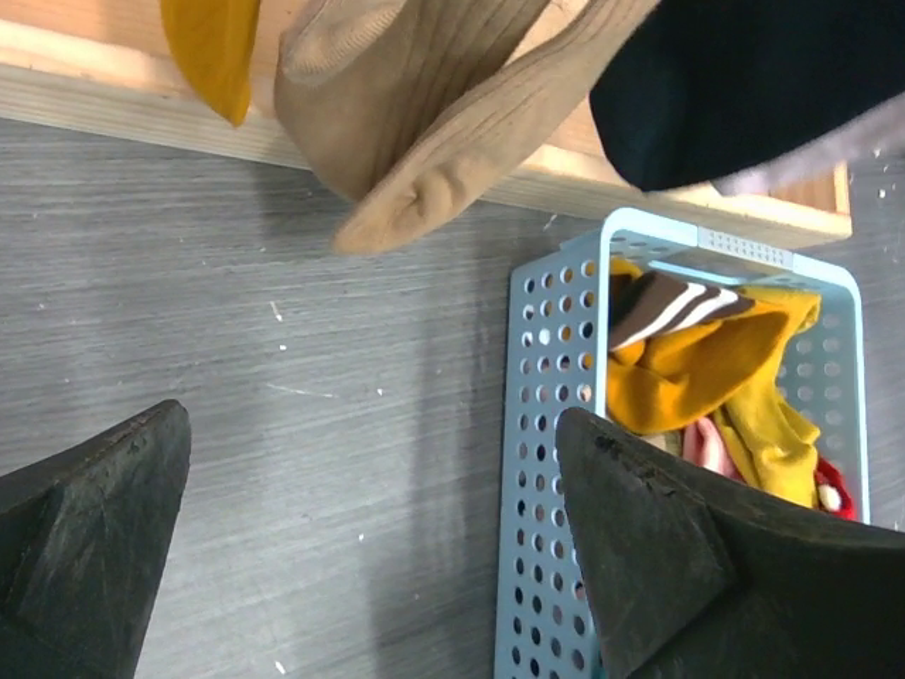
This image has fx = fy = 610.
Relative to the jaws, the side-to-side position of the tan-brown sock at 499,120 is 0.037 meters right.
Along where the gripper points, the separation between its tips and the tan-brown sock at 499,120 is 0.079 meters.
